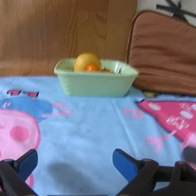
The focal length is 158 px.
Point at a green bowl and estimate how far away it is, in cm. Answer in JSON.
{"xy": [95, 83], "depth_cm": 28.8}
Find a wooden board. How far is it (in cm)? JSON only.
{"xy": [35, 16], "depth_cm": 37.7}
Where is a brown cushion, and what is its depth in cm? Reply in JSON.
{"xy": [168, 54], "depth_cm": 42.2}
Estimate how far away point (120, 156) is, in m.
0.13
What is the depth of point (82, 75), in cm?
27.7
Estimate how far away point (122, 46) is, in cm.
43.8
